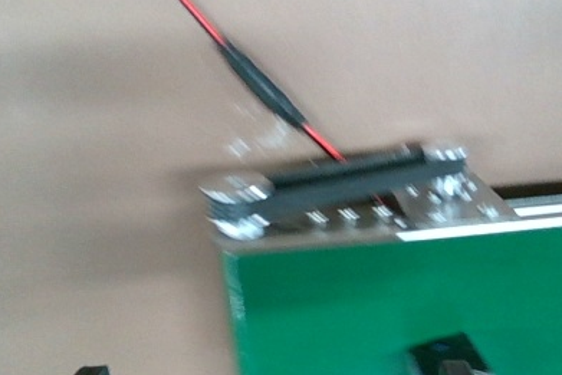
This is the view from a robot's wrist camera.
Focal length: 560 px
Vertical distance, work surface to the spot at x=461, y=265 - 3 inches.
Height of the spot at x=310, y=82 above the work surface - 0 inches.
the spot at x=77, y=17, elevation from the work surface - 0 inches.
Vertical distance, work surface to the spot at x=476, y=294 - 3 inches.
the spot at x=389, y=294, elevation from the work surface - 3 inches.
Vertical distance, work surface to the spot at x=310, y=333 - 3 inches.
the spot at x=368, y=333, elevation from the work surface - 3 inches.
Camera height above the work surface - 11 inches.
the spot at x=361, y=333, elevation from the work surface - 3 inches.
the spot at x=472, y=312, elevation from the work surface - 3 inches.
